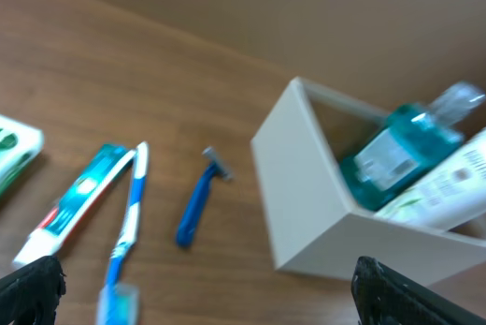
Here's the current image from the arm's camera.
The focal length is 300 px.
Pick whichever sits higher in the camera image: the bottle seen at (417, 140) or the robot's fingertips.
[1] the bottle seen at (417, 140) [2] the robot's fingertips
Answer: 1
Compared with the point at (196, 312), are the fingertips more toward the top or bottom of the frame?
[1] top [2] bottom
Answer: 1
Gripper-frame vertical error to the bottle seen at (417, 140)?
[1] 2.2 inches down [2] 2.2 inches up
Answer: 1
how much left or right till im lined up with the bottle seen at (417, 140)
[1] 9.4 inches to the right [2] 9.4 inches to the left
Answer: 1
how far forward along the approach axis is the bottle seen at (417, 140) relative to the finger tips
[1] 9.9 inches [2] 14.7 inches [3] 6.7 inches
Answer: 1
